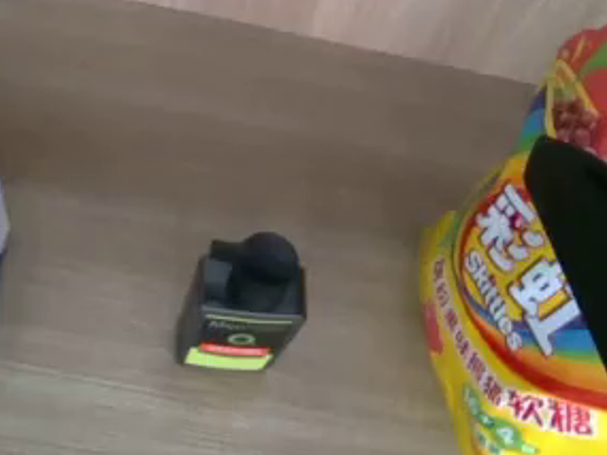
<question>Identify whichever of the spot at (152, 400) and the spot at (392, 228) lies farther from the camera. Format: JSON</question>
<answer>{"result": "spot at (392, 228)"}</answer>
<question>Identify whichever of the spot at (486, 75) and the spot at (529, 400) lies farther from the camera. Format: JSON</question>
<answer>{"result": "spot at (486, 75)"}</answer>
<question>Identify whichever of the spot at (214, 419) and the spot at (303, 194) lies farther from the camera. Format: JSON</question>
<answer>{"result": "spot at (303, 194)"}</answer>
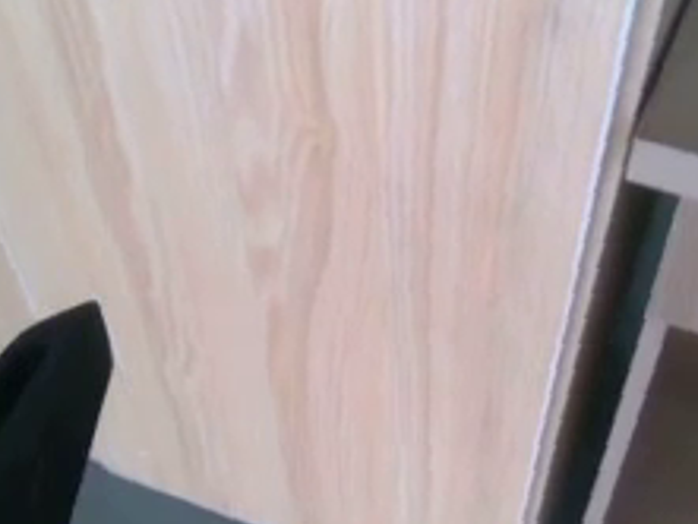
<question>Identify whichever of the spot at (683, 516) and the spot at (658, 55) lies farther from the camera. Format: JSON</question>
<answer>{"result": "spot at (683, 516)"}</answer>
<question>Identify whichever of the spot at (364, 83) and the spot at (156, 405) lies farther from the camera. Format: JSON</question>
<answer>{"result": "spot at (156, 405)"}</answer>
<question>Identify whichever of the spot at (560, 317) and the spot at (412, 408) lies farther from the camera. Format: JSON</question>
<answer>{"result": "spot at (412, 408)"}</answer>
